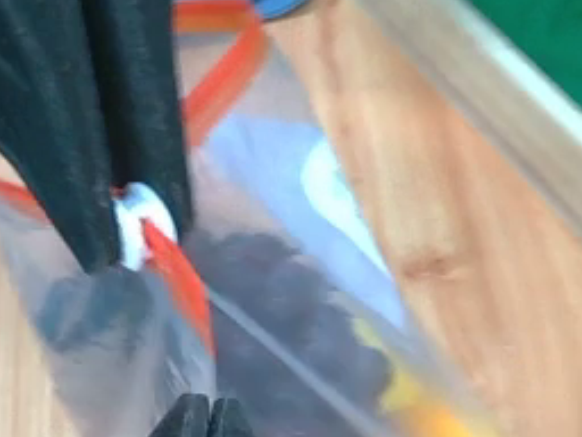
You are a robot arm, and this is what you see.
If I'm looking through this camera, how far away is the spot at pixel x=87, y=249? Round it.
0.16 meters.
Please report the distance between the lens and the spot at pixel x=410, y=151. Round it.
0.53 meters.
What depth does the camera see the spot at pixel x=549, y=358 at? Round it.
0.46 meters.
